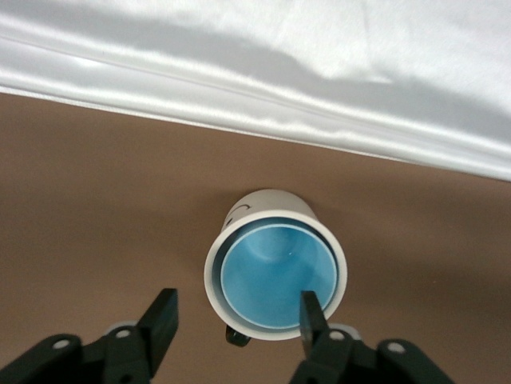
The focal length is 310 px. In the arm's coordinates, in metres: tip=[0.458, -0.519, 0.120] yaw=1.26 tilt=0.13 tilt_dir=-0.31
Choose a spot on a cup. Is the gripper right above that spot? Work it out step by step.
Cup: at (272, 252)
Spot straight below the gripper: (246, 236)
Error right in the picture ~ 0.023 m
Error up in the picture ~ -0.016 m
Picture right, in the arm's axes = (cos(yaw), sin(yaw)) = (cos(1.26), sin(1.26)) = (0.306, 0.952)
Picture up, in the arm's axes = (-sin(yaw), cos(yaw)) = (-0.952, 0.306)
Move = error right * picture right + error up * picture up = 0.023 * (0.306, 0.952) + (-0.016) * (-0.952, 0.306) = (0.022, 0.017) m
Goal = tip + move = (0.458, -0.519) + (0.022, 0.017) = (0.480, -0.502) m
Length of the move = sqrt(0.022**2 + 0.017**2) = 0.028 m
Lined up (within 0.02 m)? 0.028 >= 0.02, so no
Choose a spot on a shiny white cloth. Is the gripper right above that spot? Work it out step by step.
Shiny white cloth: at (402, 80)
Spot straight below the gripper: (246, 236)
Error right in the picture ~ 0.128 m
Error up in the picture ~ 0.130 m
Picture right, in the arm's axes = (cos(yaw), sin(yaw)) = (cos(1.26), sin(1.26)) = (0.306, 0.952)
Picture up, in the arm's axes = (-sin(yaw), cos(yaw)) = (-0.952, 0.306)
Move = error right * picture right + error up * picture up = 0.128 * (0.306, 0.952) + 0.130 * (-0.952, 0.306) = (-0.085, 0.162) m
Goal = tip + move = (0.458, -0.519) + (-0.085, 0.162) = (0.373, -0.357) m
Length of the move = sqrt((-0.085)**2 + 0.162**2) = 0.183 m
Lined up (within 0.02 m)? 0.183 >= 0.02, so no
